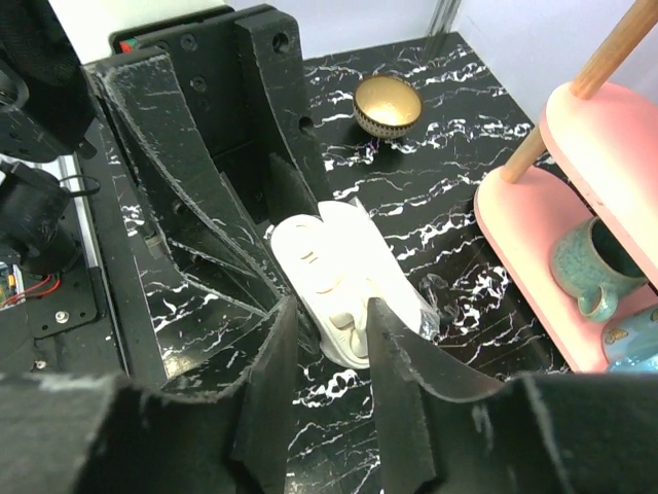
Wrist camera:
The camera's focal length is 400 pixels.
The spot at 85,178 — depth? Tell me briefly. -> Looking through the camera, the spot at 85,178 is about 55.1 centimetres away.
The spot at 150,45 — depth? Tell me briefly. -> Looking through the camera, the spot at 150,45 is about 13.3 centimetres away.
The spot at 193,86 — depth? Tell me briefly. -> Looking through the camera, the spot at 193,86 is about 15.0 centimetres away.
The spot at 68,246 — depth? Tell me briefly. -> Looking through the camera, the spot at 68,246 is about 47.0 centimetres away.
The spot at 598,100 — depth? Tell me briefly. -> Looking through the camera, the spot at 598,100 is about 47.4 centimetres away.
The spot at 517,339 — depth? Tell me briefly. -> Looking through the camera, the spot at 517,339 is about 53.4 centimetres away.
